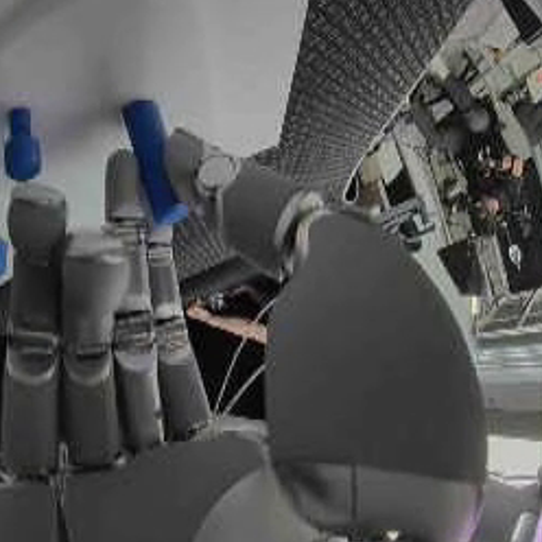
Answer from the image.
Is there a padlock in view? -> nope
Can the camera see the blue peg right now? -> yep
